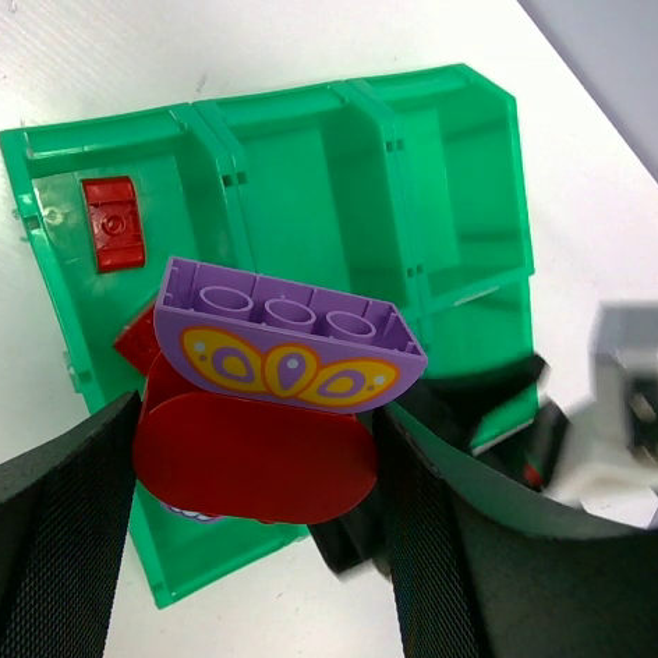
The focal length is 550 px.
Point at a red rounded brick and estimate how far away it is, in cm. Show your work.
Pixel: (253, 457)
Opposite edges: (138, 422), (367, 494)
Size in pixels = √((367 − 138)² + (494 − 422)²) = 240 px
True size ≈ 6.3 cm
Depth = focal length × true size / size in pixels = 550 × 6.3 / 240 = 14.4 cm
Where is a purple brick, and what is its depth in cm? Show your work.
Pixel: (283, 335)
Opposite edges: (155, 315), (422, 373)
Size in pixels = √((422 − 155)² + (373 − 315)²) = 273 px
True size ≈ 6.1 cm
Depth = focal length × true size / size in pixels = 550 × 6.1 / 273 = 12.3 cm
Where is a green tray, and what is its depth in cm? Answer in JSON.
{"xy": [283, 197], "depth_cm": 42.6}
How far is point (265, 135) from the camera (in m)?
0.407
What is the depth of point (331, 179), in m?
0.438
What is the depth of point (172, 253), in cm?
39.4
